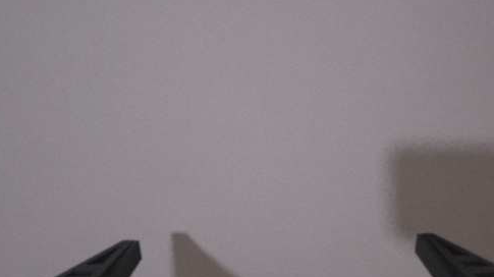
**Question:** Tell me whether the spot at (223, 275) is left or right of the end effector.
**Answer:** left

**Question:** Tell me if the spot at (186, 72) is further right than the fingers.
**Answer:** no

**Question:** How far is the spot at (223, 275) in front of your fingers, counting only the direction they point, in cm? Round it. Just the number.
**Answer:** 2

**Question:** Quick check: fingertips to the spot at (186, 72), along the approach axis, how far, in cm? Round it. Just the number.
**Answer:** 2

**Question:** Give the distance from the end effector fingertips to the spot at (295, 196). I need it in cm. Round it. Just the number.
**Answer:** 2

